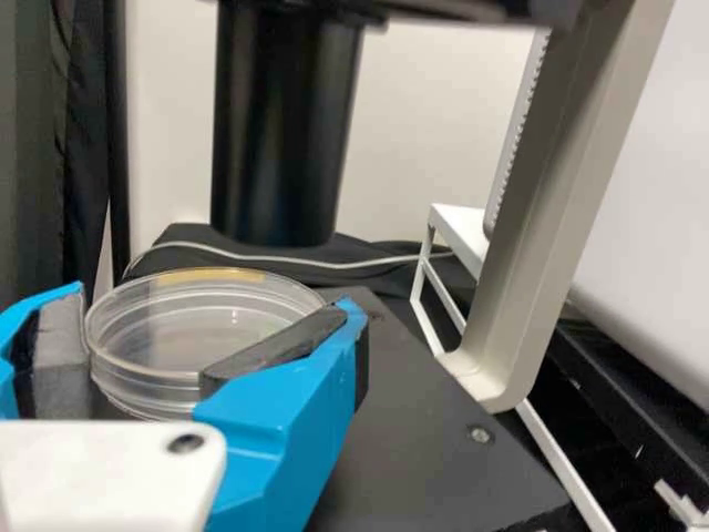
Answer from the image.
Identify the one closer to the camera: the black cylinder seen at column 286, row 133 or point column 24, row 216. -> The black cylinder seen at column 286, row 133 sits closer.
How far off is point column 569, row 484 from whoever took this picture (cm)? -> 33.1 centimeters, roughly.
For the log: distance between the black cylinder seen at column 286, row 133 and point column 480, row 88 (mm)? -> My estimate is 745 millimeters.
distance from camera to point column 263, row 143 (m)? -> It's about 0.147 meters away.
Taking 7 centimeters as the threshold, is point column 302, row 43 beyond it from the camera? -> Yes
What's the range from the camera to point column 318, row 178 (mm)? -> That's 157 millimeters.
